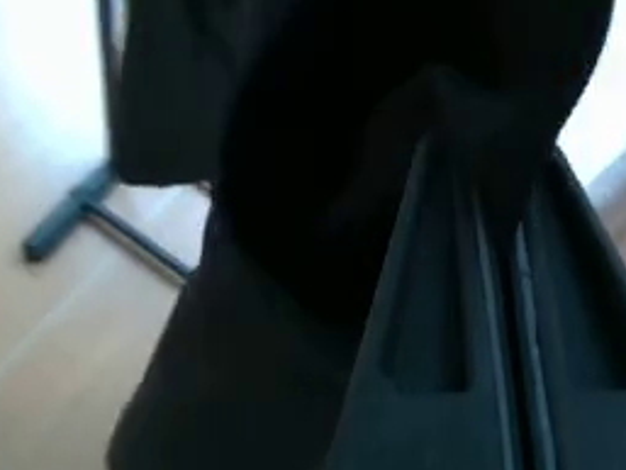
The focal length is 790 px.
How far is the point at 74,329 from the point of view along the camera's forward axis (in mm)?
1289

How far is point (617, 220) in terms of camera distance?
3.405 feet

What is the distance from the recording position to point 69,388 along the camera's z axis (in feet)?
4.12

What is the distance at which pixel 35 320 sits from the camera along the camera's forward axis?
128.9 centimetres

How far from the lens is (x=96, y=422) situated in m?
1.24
